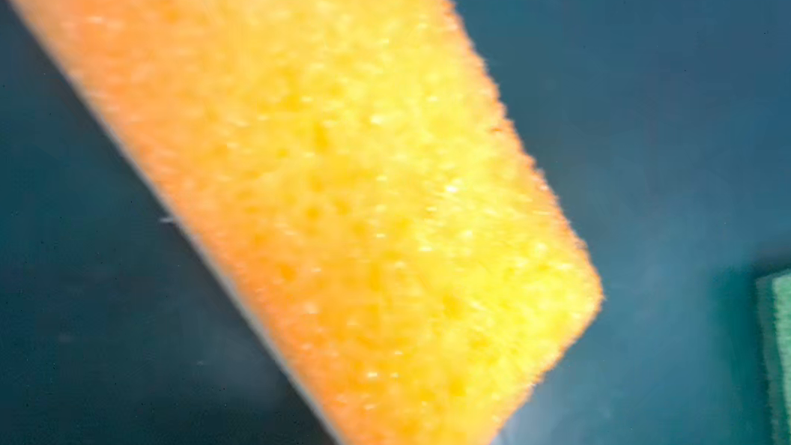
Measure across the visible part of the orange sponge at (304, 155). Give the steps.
Real size ≈ 6.8 cm
Edge pixels: (190, 236), (468, 41)
Size in pixels = √((468 - 190)² + (236 - 41)²) = 340 px
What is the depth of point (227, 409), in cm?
10.0
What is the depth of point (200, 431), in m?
0.098
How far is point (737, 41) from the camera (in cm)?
18.5
